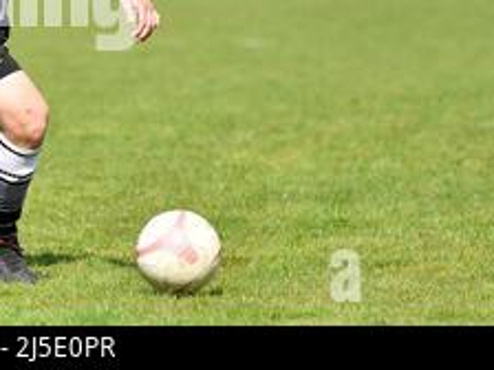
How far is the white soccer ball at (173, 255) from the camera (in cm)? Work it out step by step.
Edges: (134, 250), (221, 250)
Physical span ≈ 29.5 cm
Apparent span = 221 − 134 = 87 px
Focal length ≈ 2330 px
Depth = focal length × physical span / apparent span = 2330 × 29.5 / 87 = 790.1 cm
